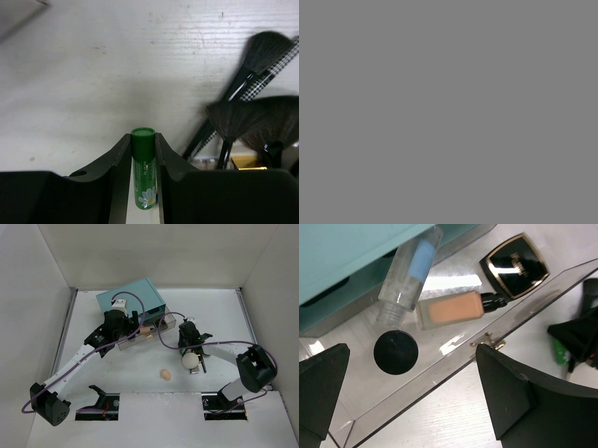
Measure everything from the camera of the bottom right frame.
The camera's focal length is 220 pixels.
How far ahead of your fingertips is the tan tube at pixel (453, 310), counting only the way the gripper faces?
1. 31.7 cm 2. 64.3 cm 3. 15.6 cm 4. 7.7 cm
4
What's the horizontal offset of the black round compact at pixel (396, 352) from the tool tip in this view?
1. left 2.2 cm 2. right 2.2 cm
1
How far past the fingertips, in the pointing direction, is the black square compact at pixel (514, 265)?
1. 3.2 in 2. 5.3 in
2
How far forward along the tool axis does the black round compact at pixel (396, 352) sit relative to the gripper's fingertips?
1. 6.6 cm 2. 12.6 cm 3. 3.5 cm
3
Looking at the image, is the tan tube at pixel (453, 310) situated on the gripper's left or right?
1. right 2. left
1
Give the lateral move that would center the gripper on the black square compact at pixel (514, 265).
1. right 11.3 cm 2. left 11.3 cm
1
